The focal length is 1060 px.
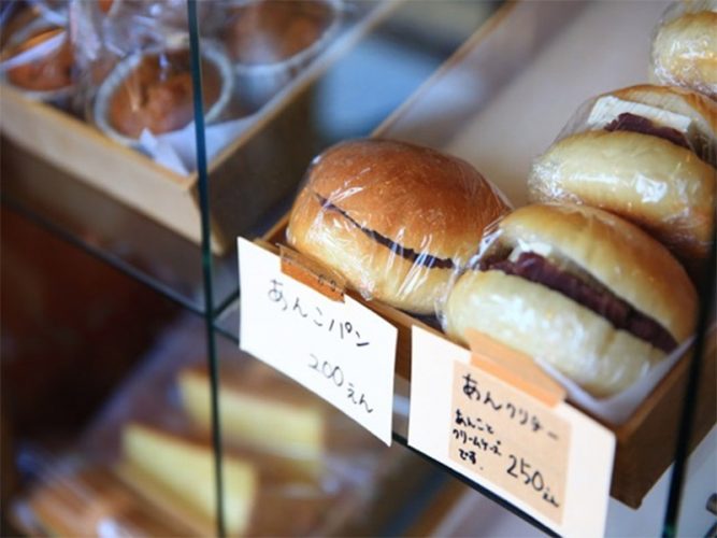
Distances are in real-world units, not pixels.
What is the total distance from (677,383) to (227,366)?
34.3 inches

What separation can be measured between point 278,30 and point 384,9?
0.12 m

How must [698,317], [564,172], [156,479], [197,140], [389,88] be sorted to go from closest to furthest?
1. [698,317]
2. [564,172]
3. [197,140]
4. [389,88]
5. [156,479]

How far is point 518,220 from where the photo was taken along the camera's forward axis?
2.19ft

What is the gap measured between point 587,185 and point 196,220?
1.43ft

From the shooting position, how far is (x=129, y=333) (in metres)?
1.62

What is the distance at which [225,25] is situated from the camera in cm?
113

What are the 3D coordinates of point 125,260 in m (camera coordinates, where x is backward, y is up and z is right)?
(-1.06, 0.01, -0.23)

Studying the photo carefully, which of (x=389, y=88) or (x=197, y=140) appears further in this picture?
(x=389, y=88)

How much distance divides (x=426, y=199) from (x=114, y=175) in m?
0.44

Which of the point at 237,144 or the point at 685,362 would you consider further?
the point at 237,144

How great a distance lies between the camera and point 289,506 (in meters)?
1.32

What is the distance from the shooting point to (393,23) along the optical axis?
41.5 inches

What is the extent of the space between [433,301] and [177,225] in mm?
402

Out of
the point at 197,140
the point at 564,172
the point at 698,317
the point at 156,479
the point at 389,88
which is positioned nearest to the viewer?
the point at 698,317

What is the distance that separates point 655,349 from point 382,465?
76 cm

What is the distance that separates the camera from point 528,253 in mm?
645

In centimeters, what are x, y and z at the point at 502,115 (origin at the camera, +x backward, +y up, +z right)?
(-98, 14, 13)

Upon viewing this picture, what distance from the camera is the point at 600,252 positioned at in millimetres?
625

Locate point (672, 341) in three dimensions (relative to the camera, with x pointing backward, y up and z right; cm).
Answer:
(-62, -4, 18)

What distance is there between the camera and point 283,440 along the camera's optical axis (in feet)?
4.42

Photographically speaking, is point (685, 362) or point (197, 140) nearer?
point (685, 362)

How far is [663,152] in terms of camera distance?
0.67m
